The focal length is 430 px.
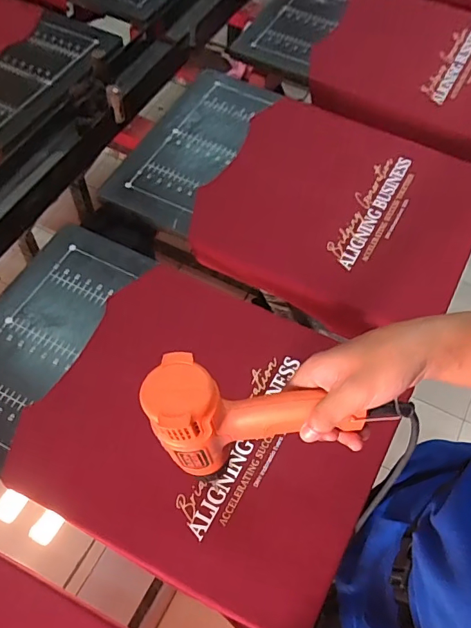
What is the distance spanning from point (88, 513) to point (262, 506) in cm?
21.4

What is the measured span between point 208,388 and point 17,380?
37.9 centimetres

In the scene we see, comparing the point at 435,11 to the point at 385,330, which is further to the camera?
the point at 435,11

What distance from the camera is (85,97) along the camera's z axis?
0.923 meters

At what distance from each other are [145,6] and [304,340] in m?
0.962

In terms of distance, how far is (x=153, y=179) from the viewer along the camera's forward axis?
87.3 cm

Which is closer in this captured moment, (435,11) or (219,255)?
(219,255)

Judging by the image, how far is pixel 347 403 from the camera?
333mm

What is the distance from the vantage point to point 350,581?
48.6cm

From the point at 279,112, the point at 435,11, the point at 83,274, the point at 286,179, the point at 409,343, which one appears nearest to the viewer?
the point at 409,343

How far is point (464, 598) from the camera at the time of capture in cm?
25.5

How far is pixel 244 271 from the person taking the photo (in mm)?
766

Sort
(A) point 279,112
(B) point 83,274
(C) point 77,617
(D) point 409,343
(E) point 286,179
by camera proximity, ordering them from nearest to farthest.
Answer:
1. (D) point 409,343
2. (C) point 77,617
3. (B) point 83,274
4. (E) point 286,179
5. (A) point 279,112

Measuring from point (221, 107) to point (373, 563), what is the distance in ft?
2.856

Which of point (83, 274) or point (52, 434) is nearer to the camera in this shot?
point (52, 434)

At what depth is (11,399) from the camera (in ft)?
1.858

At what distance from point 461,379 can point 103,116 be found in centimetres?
77.5

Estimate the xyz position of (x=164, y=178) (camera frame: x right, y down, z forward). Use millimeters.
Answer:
(-129, -213, 874)

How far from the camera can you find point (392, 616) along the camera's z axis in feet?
1.242

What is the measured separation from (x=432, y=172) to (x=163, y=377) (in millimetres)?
767

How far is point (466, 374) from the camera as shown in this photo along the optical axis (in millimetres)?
370

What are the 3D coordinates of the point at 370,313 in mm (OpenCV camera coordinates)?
(205, 16, 701)

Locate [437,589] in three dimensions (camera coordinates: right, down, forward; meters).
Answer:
(0.155, 0.208, 0.288)
